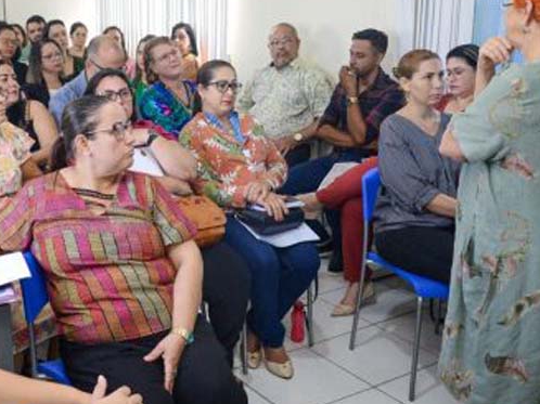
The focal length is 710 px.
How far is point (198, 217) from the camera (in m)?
2.645
